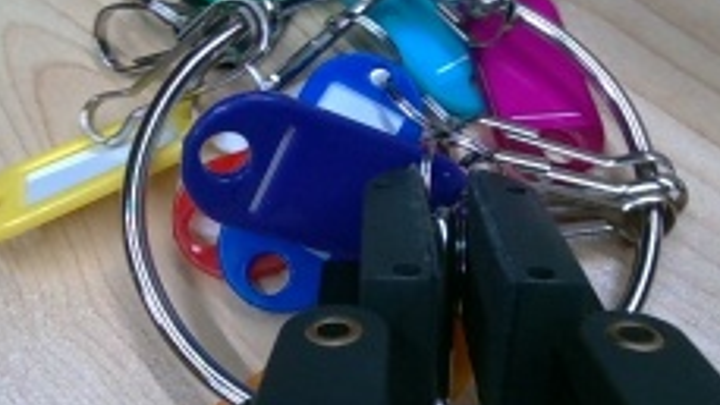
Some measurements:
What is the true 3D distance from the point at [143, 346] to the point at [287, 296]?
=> 1.2 inches
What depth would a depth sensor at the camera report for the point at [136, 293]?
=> 4.6 inches
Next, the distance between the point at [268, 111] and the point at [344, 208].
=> 0.7 inches
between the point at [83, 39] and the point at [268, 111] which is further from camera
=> the point at [83, 39]
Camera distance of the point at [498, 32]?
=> 5.2 inches
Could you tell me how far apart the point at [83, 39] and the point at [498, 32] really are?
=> 3.4 inches
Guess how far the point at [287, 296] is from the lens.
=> 3.9 inches
